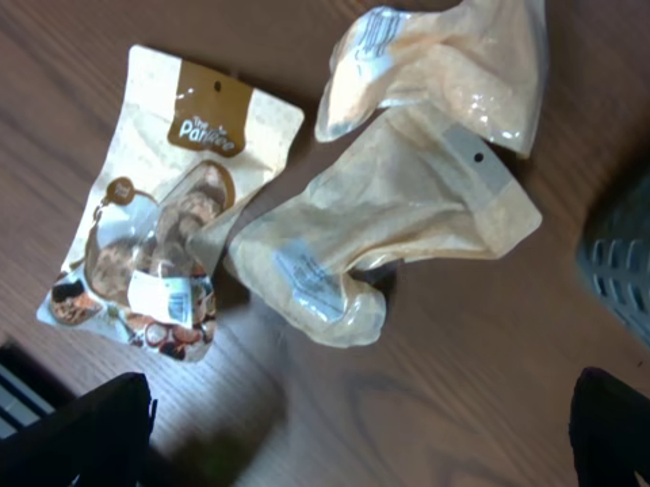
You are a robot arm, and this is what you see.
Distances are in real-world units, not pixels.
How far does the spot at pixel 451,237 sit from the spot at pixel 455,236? 0.004 m
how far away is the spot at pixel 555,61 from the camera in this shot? 0.365 m
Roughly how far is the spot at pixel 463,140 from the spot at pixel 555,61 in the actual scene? 0.113 m
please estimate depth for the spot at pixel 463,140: 0.347 m
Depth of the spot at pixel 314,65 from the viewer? 0.362 m
